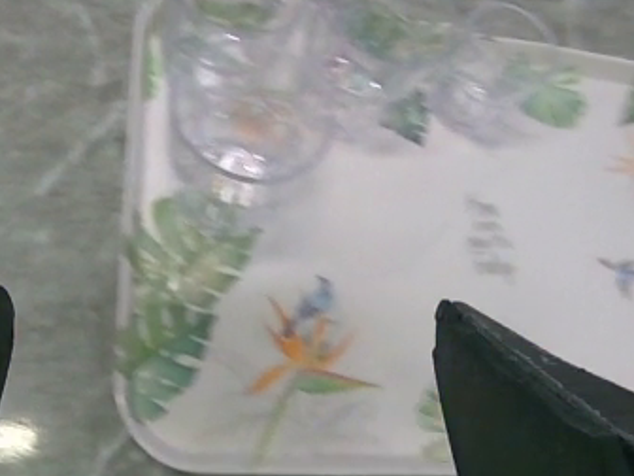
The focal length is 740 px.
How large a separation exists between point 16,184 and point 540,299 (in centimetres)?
32.9

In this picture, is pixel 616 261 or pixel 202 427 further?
pixel 616 261

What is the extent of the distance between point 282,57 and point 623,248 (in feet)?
0.880

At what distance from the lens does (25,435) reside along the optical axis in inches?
14.04

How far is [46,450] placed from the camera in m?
0.357

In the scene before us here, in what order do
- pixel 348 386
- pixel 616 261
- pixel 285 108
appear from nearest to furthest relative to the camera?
pixel 348 386 < pixel 285 108 < pixel 616 261

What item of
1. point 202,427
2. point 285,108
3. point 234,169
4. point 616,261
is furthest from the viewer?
point 616,261

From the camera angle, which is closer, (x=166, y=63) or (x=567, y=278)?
(x=166, y=63)

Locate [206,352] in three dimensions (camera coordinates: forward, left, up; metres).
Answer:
(0.399, 0.060, -0.062)

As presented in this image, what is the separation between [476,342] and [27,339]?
308 mm

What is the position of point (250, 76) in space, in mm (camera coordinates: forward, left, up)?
(480, 44, 105)

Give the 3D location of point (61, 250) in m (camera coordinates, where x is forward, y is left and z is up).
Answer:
(0.398, 0.142, -0.007)

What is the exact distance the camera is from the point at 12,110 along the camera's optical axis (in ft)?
1.379

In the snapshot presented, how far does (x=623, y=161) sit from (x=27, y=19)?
43.0cm

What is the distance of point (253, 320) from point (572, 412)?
33.1 cm

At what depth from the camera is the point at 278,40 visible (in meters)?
0.499

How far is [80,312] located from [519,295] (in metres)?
0.271

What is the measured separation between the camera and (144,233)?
41.4cm

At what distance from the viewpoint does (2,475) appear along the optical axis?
346 mm

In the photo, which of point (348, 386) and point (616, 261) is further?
point (616, 261)

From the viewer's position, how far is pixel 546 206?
0.517 m

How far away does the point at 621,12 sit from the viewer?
0.642m

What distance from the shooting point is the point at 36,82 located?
43.3cm
